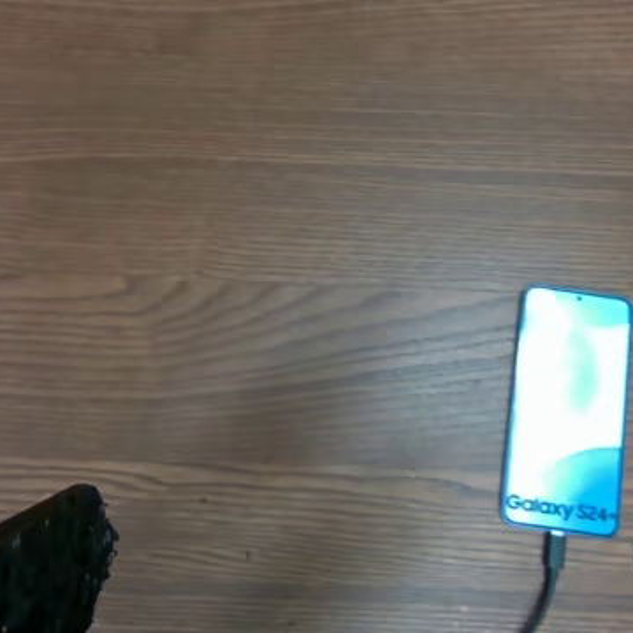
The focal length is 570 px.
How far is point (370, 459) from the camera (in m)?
0.374
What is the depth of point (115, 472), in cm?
36.7
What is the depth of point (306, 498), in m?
0.368
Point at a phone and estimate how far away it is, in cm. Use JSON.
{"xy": [565, 449], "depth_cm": 37.2}
